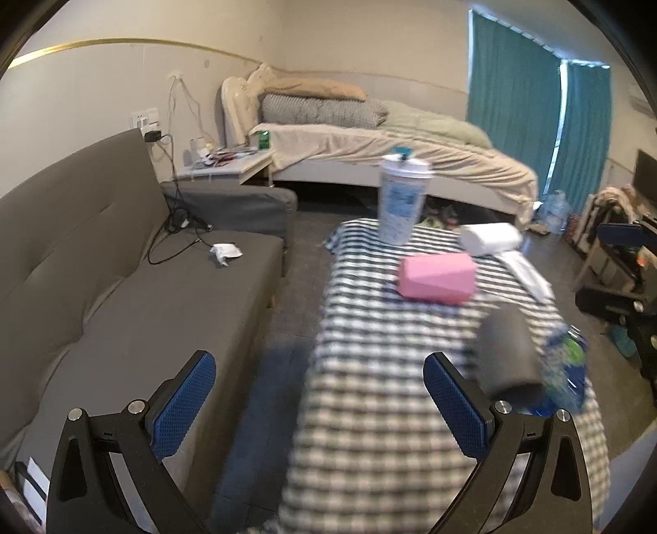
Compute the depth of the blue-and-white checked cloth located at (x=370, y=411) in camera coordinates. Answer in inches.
Maybe 7.8 in.
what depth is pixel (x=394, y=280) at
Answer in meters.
About 0.339 m.
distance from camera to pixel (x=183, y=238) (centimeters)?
Close to 81.9 cm.
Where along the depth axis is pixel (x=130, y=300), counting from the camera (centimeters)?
Depth: 56.8 cm.
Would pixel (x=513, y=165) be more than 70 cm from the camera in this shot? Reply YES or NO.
YES.
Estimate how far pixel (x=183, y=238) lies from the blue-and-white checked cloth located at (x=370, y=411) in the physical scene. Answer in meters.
Roughly 0.865 m in a straight line.
